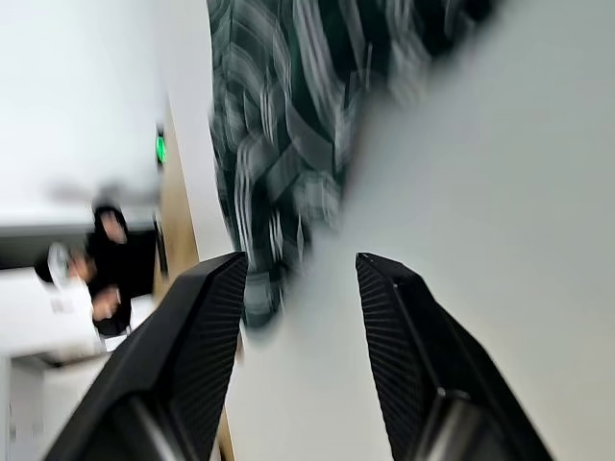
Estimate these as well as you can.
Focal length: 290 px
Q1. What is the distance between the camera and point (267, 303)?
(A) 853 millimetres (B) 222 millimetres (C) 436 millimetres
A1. (B)

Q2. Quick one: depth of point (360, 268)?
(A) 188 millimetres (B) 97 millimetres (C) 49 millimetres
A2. (B)

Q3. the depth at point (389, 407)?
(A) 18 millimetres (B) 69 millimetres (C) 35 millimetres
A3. (B)

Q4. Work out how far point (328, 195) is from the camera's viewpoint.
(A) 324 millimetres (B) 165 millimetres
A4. (B)

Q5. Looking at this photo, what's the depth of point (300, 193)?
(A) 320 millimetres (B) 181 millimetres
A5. (B)

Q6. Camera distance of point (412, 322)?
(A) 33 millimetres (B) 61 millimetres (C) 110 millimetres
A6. (B)

